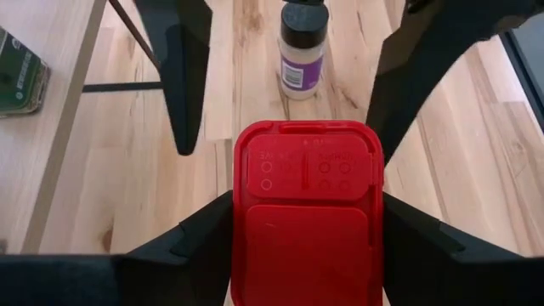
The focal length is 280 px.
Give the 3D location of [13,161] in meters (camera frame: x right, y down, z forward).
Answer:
(-0.162, 0.004, 0.169)

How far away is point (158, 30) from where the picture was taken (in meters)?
0.100

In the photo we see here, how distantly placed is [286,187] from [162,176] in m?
0.268

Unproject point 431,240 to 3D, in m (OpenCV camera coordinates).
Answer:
(0.037, 0.020, 0.064)

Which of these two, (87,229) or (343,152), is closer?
(343,152)

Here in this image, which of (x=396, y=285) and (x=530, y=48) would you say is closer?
(x=396, y=285)

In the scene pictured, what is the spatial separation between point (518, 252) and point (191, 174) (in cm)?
35.0

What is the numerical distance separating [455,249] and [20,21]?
1.009ft

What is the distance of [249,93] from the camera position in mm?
354

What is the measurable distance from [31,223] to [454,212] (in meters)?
0.357

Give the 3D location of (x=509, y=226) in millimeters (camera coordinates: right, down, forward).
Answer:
(244, 74, 283)

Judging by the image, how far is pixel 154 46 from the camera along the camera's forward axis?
0.335ft

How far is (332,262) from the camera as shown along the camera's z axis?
0.081 metres

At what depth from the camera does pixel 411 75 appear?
0.097 m

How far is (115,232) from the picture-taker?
0.296 meters

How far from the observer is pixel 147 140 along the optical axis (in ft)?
1.098

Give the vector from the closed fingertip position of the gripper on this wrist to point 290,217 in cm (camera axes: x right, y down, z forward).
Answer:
(-0.5, -0.1, -2.7)

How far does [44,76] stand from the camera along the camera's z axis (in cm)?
18.8

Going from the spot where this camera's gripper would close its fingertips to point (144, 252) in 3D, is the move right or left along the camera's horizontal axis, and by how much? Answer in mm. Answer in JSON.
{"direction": "left", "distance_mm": 37}

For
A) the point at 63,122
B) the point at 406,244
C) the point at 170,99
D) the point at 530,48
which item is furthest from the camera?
the point at 530,48

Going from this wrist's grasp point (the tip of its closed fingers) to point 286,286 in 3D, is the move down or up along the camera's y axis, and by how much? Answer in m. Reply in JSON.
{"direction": "down", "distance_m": 0.020}

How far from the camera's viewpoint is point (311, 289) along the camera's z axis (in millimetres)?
81

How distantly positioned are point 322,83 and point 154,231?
0.266 meters

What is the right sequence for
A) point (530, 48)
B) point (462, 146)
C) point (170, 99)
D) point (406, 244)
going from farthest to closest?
point (530, 48)
point (462, 146)
point (170, 99)
point (406, 244)

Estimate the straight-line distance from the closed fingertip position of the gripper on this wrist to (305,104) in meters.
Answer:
0.251

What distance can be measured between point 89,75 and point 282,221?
1.344 ft

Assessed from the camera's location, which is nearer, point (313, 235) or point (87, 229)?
point (313, 235)
